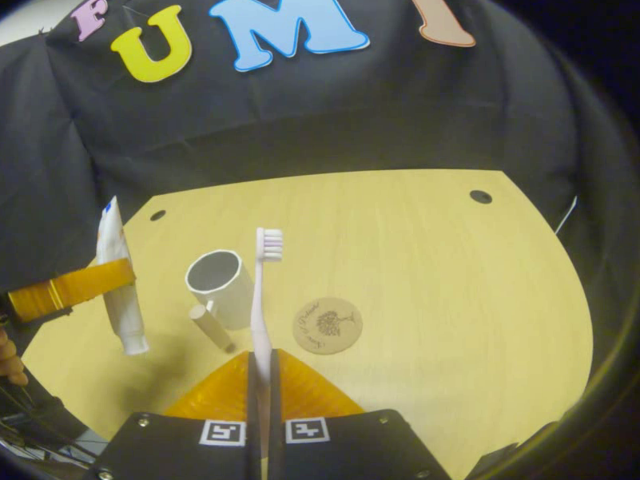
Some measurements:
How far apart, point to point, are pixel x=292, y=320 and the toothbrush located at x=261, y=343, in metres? 0.206 metres
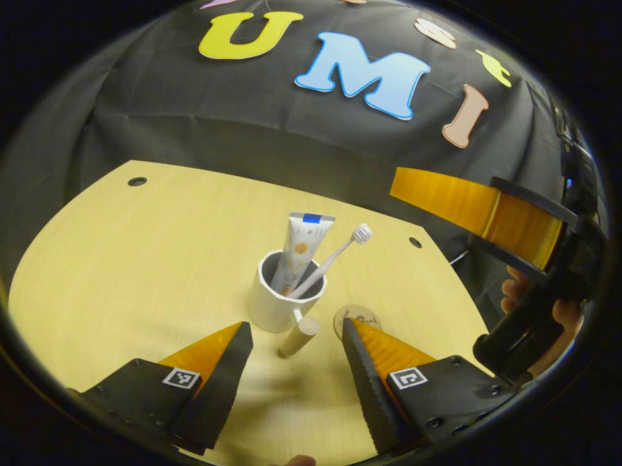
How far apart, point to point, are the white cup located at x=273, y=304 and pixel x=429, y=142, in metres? 0.723 metres
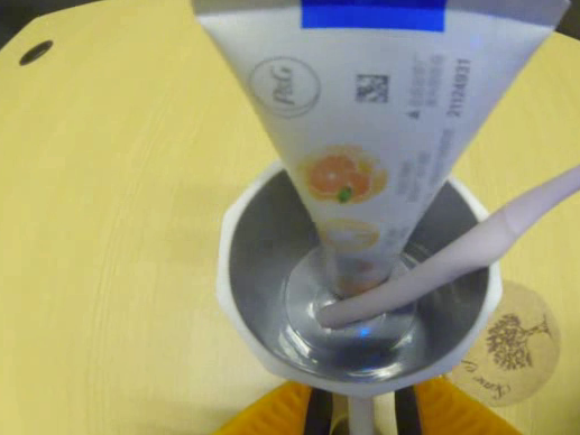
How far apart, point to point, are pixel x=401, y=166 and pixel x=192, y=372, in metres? 0.214 metres
